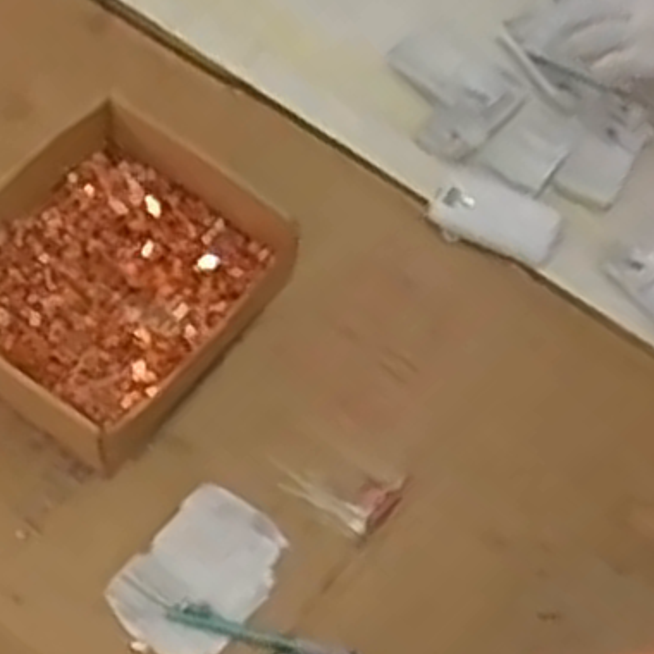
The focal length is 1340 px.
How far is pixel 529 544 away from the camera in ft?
2.86

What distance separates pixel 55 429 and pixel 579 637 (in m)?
0.36

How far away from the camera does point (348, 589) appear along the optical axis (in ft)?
2.80

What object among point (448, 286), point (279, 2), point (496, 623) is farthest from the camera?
point (279, 2)

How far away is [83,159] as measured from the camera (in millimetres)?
944

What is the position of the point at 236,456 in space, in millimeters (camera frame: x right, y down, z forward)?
(-59, 85, 880)

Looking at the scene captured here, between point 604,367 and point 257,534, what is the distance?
26.7 centimetres

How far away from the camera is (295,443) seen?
888 mm

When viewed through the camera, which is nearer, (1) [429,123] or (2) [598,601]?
(2) [598,601]

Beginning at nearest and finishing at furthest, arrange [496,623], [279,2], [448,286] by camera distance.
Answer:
[496,623] < [448,286] < [279,2]

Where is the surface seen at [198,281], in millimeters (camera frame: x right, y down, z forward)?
(-88, -31, 925)

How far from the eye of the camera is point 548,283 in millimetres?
958

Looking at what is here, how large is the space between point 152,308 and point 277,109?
0.628 feet

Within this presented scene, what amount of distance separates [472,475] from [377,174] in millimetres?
237

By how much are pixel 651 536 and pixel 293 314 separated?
279 mm

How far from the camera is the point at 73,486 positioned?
862 mm

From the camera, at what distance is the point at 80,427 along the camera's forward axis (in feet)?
2.73

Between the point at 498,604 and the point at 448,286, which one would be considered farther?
the point at 448,286

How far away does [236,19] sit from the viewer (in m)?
1.03

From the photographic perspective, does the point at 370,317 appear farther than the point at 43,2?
No

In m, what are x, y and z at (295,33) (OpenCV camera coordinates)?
(-0.025, -0.217, 1.032)

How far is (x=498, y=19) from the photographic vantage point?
1.03 m

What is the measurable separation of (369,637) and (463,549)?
8.5 cm
